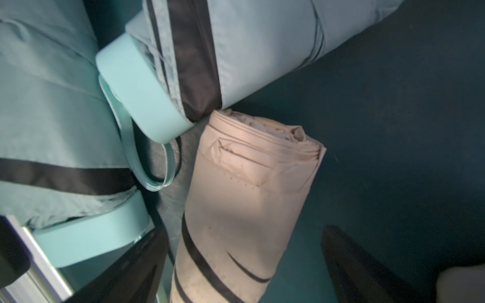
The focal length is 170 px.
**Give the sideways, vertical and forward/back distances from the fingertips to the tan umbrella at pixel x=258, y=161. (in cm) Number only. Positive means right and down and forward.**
(0.2, -4.9, 0.0)

